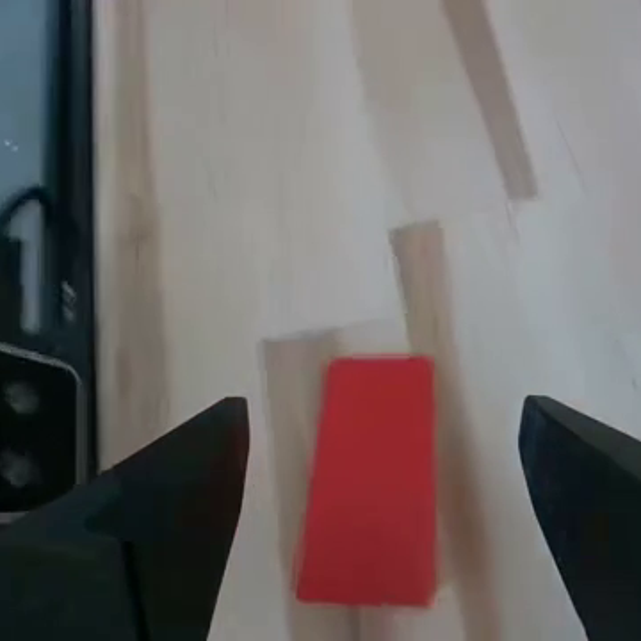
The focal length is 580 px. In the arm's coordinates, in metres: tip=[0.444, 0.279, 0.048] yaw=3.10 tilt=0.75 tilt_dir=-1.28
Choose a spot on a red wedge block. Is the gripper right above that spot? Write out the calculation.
Red wedge block: pixel (369, 472)
Going straight down, the gripper lands at: (414, 445)
Error right in the picture ≈ -0.011 m
Error up in the picture ≈ -0.006 m
Picture right, in the arm's axes = (cos(yaw), sin(yaw)) = (cos(3.10), sin(3.10)) = (-0.999, 0.042)
Picture up, in the arm's axes = (-sin(yaw), cos(yaw)) = (-0.042, -0.999)
Move = error right * picture right + error up * picture up = -0.011 * (-0.999, 0.042) + (-0.006) * (-0.042, -0.999) = (0.011, 0.006) m
Goal = tip + move = (0.444, 0.279) + (0.011, 0.006) = (0.455, 0.285) m
Distance to move = sqrt(0.011^2 + 0.006^2) = 0.013 m
Lined up (within 0.02 m)? 0.013 < 0.02, so yes
